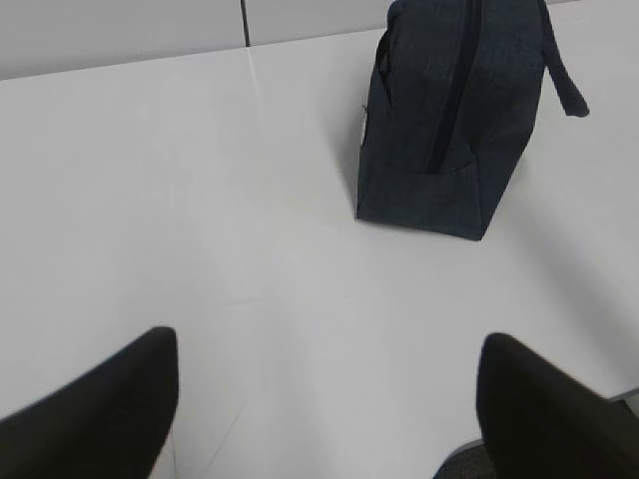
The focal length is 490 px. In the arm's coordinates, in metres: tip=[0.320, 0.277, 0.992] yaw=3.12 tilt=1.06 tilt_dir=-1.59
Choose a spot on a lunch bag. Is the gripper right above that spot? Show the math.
Lunch bag: pixel (449, 110)
Spot straight below the gripper: below the picture
Offset right in the picture ≈ 0.089 m
Offset up in the picture ≈ 0.240 m
Picture right, in the arm's axes = (cos(yaw), sin(yaw)) = (cos(3.12), sin(3.12)) = (-1.000, 0.022)
Picture up, in the arm's axes = (-sin(yaw), cos(yaw)) = (-0.022, -1.000)
Move = offset right × picture right + offset up × picture up = 0.089 × (-1.000, 0.022) + 0.240 × (-0.022, -1.000) = (-0.094, -0.238) m
New position = tip + move = (0.320, 0.277) + (-0.094, -0.238) = (0.226, 0.039) m
Distance to move = √((-0.094)² + (-0.238)²) = 0.256 m
Lined up (within 0.02 m)? 0.256 ≥ 0.02, so no
